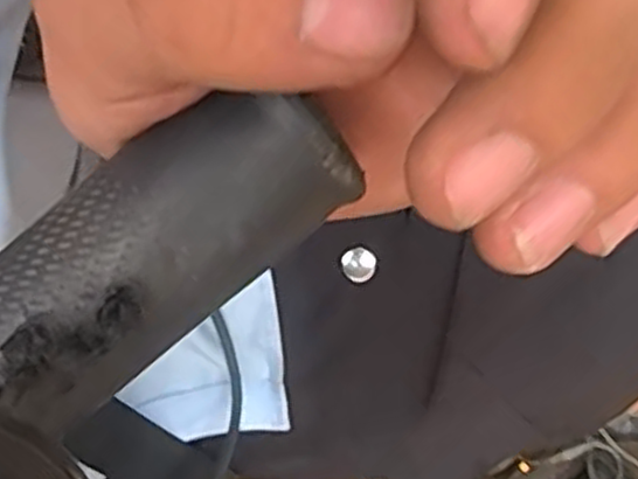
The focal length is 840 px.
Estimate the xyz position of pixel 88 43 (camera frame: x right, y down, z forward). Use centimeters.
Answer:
(-3.6, -3.0, 13.6)

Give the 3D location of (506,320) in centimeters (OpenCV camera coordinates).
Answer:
(8.5, 3.7, 37.9)

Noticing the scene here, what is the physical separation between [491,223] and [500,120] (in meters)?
0.019

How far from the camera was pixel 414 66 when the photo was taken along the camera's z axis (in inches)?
6.68

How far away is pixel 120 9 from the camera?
12.4cm

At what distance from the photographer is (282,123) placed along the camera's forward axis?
0.487 ft

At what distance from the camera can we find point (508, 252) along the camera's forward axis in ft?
0.401

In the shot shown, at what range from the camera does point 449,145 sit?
4.26 inches

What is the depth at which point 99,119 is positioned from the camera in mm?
153

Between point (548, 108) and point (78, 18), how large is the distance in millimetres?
73

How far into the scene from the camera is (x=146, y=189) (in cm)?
15.1

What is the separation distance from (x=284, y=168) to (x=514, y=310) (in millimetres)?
248

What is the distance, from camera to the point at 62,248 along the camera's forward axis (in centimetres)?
15.2

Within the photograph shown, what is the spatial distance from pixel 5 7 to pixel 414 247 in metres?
0.207

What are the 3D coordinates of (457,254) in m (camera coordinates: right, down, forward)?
(0.062, 0.008, 0.380)

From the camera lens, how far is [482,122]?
0.108 metres

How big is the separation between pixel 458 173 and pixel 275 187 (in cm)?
4.9
